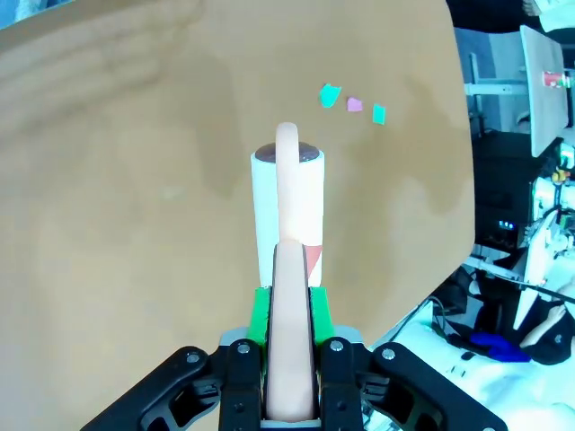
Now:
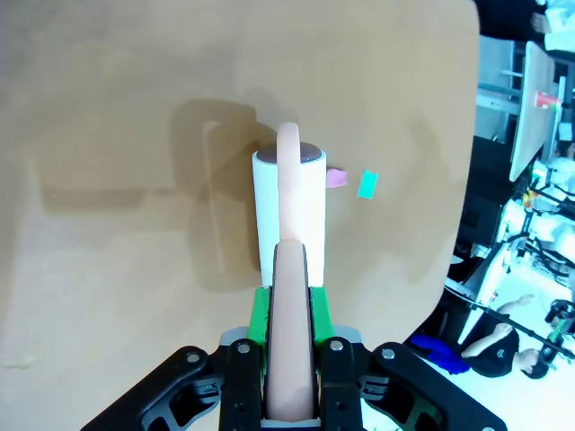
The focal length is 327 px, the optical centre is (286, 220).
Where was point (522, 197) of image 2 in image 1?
[552, 175]
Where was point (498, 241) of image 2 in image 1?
[534, 219]
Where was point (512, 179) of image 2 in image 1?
[535, 154]
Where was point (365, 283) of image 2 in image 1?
[394, 193]
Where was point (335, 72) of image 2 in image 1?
[343, 43]
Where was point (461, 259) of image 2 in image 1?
[507, 254]
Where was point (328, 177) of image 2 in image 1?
[349, 102]
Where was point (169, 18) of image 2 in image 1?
[255, 16]
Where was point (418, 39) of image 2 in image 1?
[395, 23]
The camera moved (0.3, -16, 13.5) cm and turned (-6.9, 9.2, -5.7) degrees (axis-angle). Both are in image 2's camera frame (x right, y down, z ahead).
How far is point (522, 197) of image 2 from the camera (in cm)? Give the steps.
Same point in image 1: (552, 175)
Lens distortion: too large to triangulate
Depth ~ 140.7 cm
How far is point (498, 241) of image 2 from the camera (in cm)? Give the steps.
Same point in image 1: (534, 219)
Lens distortion: too large to triangulate
Depth ~ 130.2 cm
